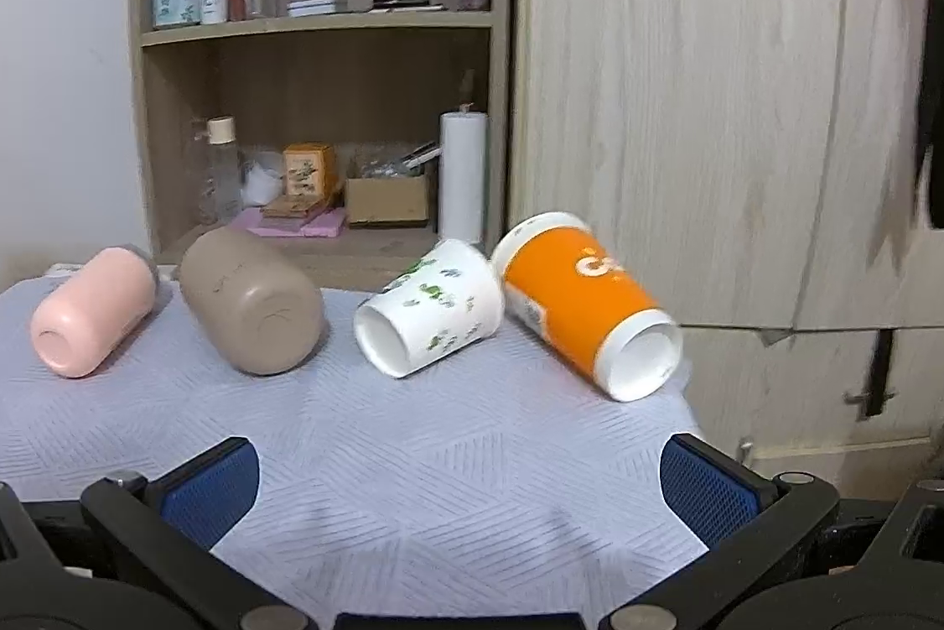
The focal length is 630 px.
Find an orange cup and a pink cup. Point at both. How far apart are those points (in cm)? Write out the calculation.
Orange cup: at (587, 304), depth ~ 38.5 cm
Pink cup: at (92, 313), depth ~ 37.1 cm
Offset in the image plane ~ 32.6 cm
Depth offset = 38.5 - 37.1 = 1.4 cm
Straight-line distance = sqrt(offset in the image plane**2 + depth offset**2) = sqrt(32.6**2 + 1.4**2) = 32.6 cm
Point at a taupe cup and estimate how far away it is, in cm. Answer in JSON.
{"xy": [253, 300], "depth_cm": 36.3}
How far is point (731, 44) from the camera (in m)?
0.612
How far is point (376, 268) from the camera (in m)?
0.797
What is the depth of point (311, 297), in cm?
38.7
